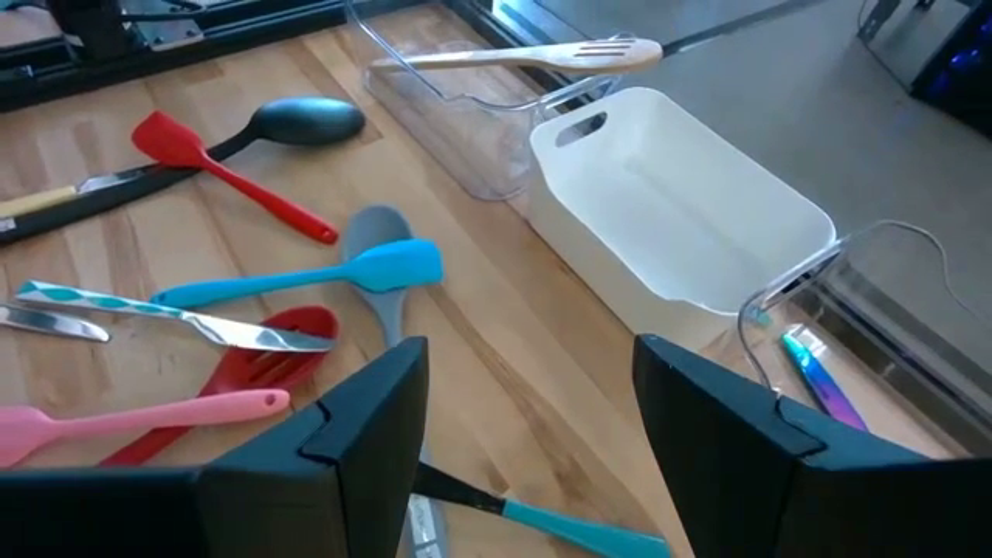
Question: What is the distance that the fingertips are from the red spatula @ (163, 138)? Roughly is fine.
Answer: 17 inches

Question: What is the distance that the fingertips are from the grey spoon @ (377, 225)? Roughly is fine.
Answer: 12 inches

Question: What is the distance that the fingertips are from the teal spatula @ (400, 264)? Roughly is fine.
Answer: 10 inches

